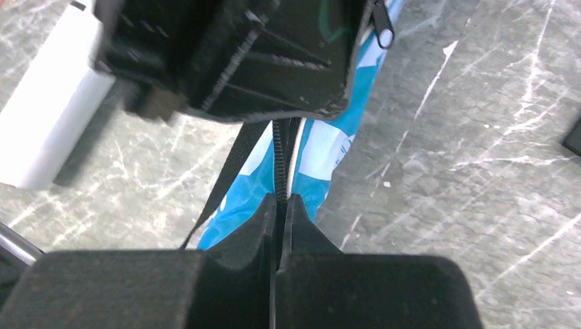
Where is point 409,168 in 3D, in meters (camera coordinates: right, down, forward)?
(0.119, 0.006, 0.311)

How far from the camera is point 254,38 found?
82 mm

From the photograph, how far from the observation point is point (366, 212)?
30.9 cm

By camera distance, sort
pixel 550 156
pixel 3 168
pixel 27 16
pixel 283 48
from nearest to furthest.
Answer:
pixel 283 48 < pixel 3 168 < pixel 550 156 < pixel 27 16

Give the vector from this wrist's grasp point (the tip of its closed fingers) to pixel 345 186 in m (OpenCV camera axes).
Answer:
(0.058, 0.006, 0.164)

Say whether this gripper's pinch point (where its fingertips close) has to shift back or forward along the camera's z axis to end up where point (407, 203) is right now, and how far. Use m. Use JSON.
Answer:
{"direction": "forward", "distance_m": 0.158}

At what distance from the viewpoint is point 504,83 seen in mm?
314

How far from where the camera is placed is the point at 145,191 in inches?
12.89

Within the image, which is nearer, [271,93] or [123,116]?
[271,93]

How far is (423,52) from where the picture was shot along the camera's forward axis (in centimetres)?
32.4

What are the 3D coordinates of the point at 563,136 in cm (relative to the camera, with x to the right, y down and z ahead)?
(27.7, -2.8, 30.4)

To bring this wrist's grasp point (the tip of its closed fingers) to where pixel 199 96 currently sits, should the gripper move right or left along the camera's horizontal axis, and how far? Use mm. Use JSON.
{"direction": "left", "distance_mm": 21}

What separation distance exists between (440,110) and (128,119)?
34.7 cm

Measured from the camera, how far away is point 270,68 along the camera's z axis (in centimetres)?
9.5

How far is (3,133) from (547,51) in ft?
1.827

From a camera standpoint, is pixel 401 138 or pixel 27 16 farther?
pixel 27 16

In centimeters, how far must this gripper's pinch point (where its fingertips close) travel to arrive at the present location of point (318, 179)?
3.1

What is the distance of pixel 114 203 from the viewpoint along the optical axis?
328mm

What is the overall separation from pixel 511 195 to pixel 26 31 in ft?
1.923

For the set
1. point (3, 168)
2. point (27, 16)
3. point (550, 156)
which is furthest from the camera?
point (27, 16)

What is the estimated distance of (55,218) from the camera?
0.331 metres

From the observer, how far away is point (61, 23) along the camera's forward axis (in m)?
0.287

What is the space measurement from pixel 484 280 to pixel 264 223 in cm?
29.2

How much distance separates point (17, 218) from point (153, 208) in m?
0.161

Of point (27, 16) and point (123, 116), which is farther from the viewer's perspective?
point (27, 16)

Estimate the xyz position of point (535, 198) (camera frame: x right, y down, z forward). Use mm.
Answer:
(244, 36, 299)

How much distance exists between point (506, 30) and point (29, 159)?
51.2 centimetres
